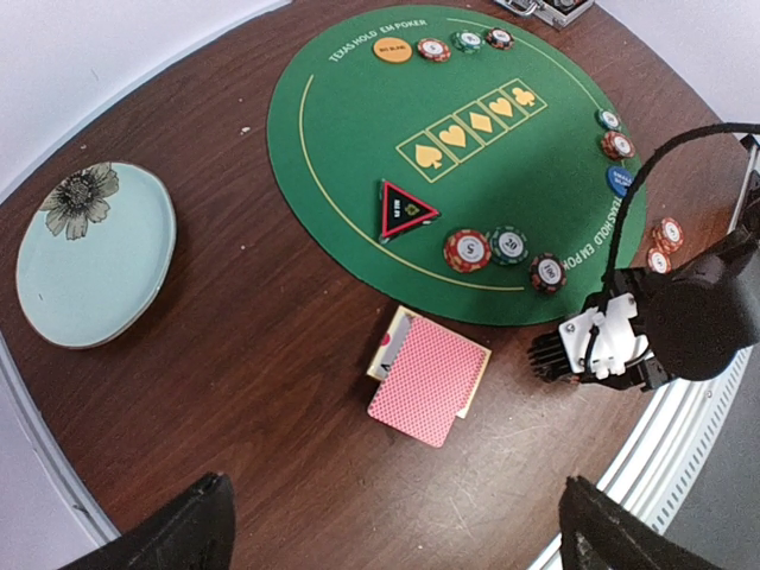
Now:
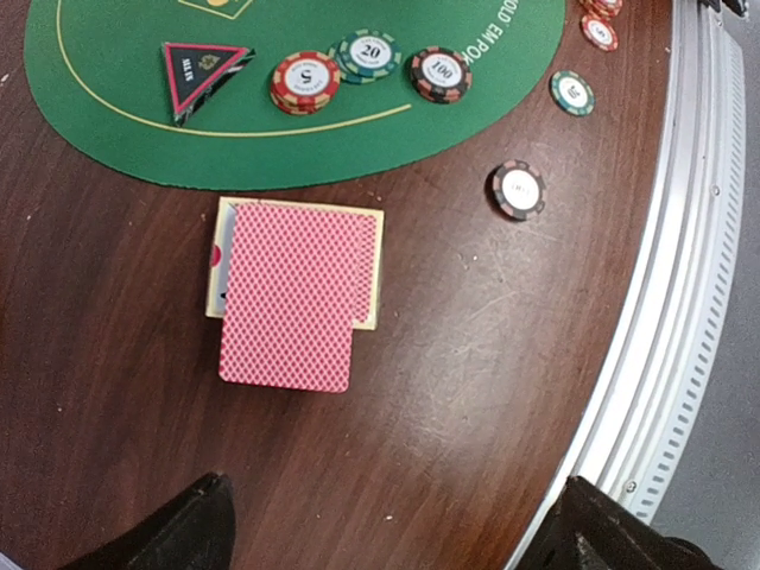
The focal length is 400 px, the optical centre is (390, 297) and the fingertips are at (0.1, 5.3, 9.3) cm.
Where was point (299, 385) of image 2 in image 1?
[414, 434]
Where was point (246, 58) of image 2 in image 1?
[435, 217]
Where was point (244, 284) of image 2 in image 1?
[404, 364]
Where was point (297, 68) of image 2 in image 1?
[466, 240]
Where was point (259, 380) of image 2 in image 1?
[392, 423]
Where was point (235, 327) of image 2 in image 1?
[390, 387]
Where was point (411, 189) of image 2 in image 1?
[508, 342]
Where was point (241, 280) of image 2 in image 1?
[403, 362]
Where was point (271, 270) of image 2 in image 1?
[421, 362]
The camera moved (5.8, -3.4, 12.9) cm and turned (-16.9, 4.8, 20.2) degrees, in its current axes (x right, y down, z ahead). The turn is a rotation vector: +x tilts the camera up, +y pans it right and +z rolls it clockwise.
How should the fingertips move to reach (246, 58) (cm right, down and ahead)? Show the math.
Match in image 1: (435, 217)
Lens distortion: too large to triangulate
Depth ≈ 21.5 cm
Right of the camera ≈ -9.3 cm
Down from the camera ≈ -15.4 cm
Offset = (right, down, depth) - fingertips = (-9.3, -15.4, 21.5) - (0.1, 5.3, 9.3) = (-9.4, -20.7, 12.2) cm
Would closing now pinch that exact spot? no
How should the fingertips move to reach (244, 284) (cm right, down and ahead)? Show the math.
Match in image 1: (404, 364)
Lens distortion: too large to triangulate
Depth ≈ 18.4 cm
Right of the camera ≈ -7.0 cm
Down from the camera ≈ -0.6 cm
Offset = (right, down, depth) - fingertips = (-7.0, -0.6, 18.4) - (0.1, 5.3, 9.3) = (-7.1, -5.9, 9.1) cm
Would closing now pinch that exact spot? no
